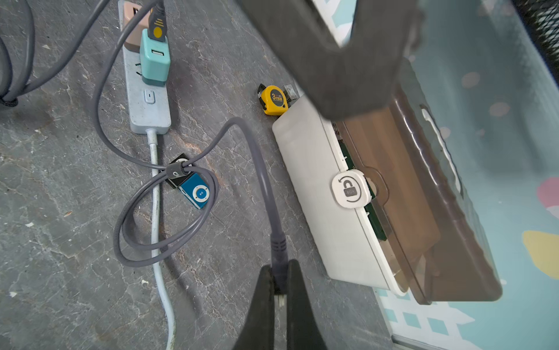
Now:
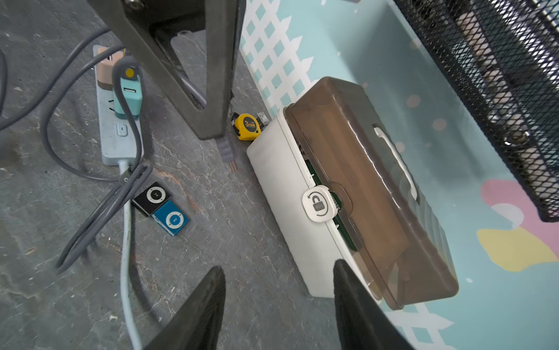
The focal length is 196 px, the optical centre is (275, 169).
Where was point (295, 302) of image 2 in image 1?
[313, 282]
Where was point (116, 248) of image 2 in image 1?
[145, 217]
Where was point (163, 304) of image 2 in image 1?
[190, 273]
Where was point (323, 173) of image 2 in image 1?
[358, 156]
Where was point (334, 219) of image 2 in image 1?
[365, 206]
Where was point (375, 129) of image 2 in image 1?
[422, 111]
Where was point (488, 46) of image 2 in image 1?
out of view
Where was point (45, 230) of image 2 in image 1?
[80, 195]
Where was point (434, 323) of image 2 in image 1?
[453, 316]
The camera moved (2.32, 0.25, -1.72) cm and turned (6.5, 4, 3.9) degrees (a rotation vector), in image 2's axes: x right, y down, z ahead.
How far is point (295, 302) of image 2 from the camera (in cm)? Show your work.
In image 1: (313, 282)
Lens distortion: small, but non-square pixels can throw off triangulation
Depth ≈ 35.8 cm
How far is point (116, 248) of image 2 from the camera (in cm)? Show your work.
In image 1: (145, 217)
Lens distortion: small
Corrected for the turn = (145, 217) rotated by (-6.5, -4, -3.9) degrees = (123, 255)
Shift in x = 123 - 116 = 7 px, too small to triangulate
Depth ≈ 23.4 cm
